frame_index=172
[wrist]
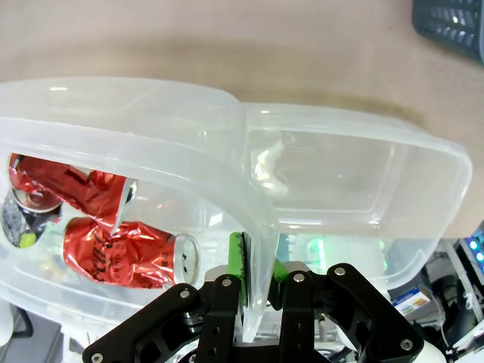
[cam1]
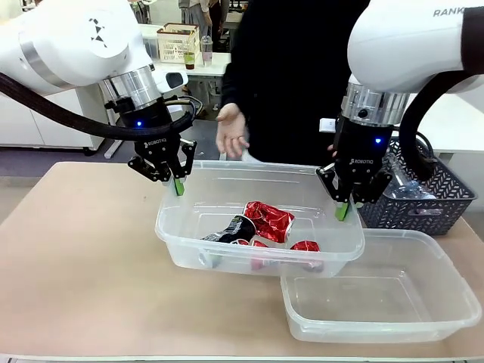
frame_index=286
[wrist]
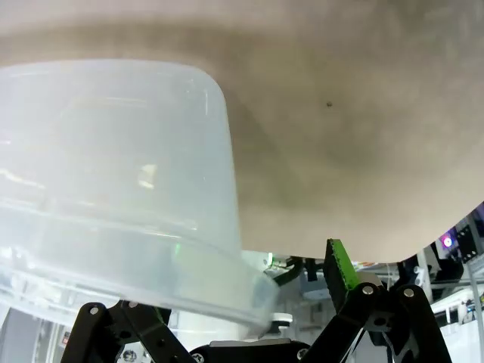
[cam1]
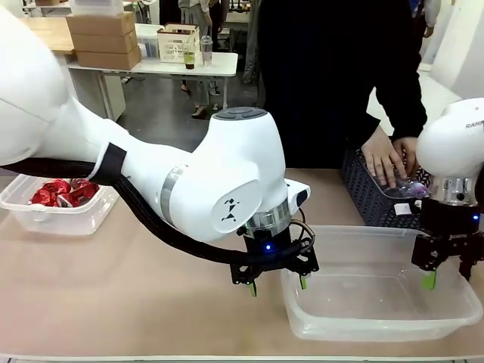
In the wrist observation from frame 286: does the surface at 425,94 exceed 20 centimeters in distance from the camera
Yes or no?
no

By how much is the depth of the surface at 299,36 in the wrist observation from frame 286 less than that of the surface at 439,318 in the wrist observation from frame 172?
162.5 centimeters

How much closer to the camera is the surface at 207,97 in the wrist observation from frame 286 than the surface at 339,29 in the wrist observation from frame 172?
11.0 centimeters

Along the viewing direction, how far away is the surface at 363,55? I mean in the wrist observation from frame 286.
10.1 centimeters

